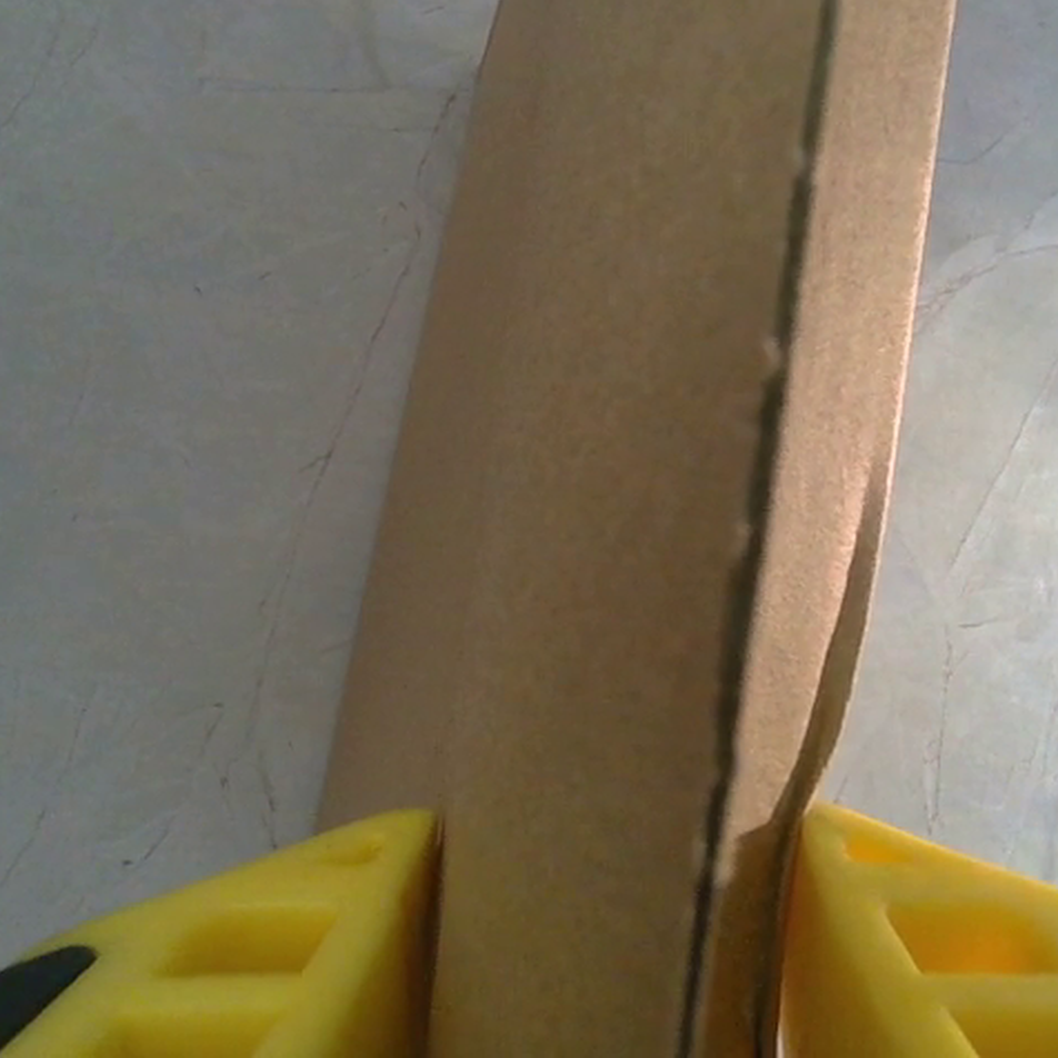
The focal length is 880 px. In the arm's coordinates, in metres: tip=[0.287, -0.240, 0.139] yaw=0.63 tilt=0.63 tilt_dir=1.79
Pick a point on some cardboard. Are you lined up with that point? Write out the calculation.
Cardboard: pixel (612, 436)
Spot straight below the gripper: (606, 857)
Offset right in the picture ≈ -0.006 m
Offset up in the picture ≈ 0.041 m
Picture right, in the arm's axes = (cos(yaw), sin(yaw)) = (cos(0.63), sin(0.63)) = (0.808, 0.589)
Picture up, in the arm's axes = (-sin(yaw), cos(yaw)) = (-0.589, 0.808)
Move = offset right · picture right + offset up · picture up = -0.006 · (0.808, 0.589) + 0.041 · (-0.589, 0.808) = (-0.029, 0.030) m
Target = tip + move = (0.287, -0.240) + (-0.029, 0.030) = (0.258, -0.210) m
Distance to move = √((-0.029)² + 0.030²) = 0.042 m
Lined up (within 0.02 m)? 0.042 ≥ 0.02, so no
